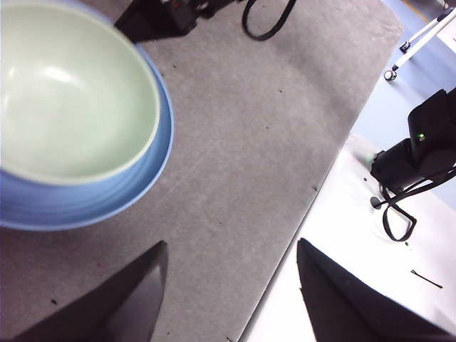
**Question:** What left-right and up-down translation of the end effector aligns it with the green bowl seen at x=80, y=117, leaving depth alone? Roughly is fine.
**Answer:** left 137 mm, up 15 mm

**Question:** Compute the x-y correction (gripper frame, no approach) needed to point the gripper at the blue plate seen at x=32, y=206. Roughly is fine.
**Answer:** left 153 mm, down 40 mm

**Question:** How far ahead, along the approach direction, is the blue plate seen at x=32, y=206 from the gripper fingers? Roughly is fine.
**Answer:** 117 mm

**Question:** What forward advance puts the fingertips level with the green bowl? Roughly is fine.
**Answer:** 182 mm

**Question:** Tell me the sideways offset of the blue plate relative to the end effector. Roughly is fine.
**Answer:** left 153 mm

